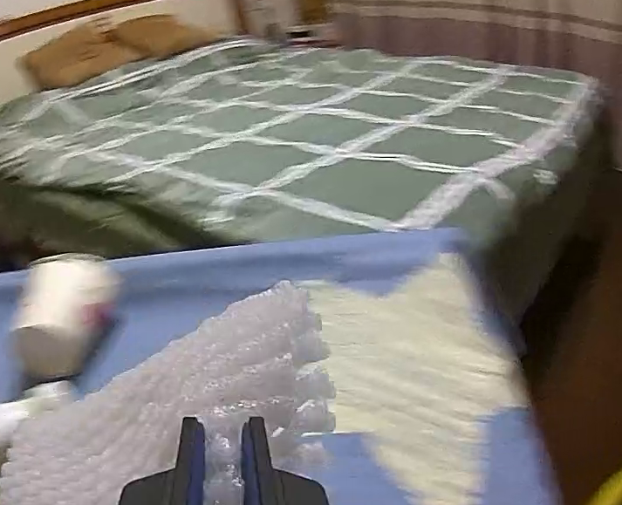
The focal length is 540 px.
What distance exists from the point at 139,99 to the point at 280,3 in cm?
183.0

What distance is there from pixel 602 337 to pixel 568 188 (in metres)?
0.50

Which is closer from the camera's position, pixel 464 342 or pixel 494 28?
pixel 464 342

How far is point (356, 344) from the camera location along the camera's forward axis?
1.260 feet

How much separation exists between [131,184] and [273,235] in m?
0.48

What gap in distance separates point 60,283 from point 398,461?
0.28 meters

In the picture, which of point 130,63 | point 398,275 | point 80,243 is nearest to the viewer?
point 398,275

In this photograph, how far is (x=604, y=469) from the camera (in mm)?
1133

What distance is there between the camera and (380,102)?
164.7 cm

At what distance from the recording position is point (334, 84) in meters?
1.92

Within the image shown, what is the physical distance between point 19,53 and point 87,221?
1.46 meters

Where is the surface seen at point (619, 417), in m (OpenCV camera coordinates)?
(0.884, 0.424, 1.271)

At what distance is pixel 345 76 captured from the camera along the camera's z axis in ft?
6.65

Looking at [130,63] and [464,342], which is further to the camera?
[130,63]

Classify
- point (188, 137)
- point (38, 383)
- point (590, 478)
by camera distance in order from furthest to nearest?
point (188, 137) → point (590, 478) → point (38, 383)

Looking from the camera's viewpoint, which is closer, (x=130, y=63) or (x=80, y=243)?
(x=80, y=243)

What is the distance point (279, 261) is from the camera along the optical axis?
18.20 inches

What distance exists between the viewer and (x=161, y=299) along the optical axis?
1.452ft

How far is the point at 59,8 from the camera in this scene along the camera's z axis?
7.352ft

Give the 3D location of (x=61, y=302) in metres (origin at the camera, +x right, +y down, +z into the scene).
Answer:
(-0.187, 0.036, 0.371)

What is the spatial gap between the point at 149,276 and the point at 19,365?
0.14m

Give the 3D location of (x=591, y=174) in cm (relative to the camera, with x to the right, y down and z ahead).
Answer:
(102.1, -29.8, 174.1)

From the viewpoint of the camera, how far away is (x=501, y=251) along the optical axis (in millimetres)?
1053
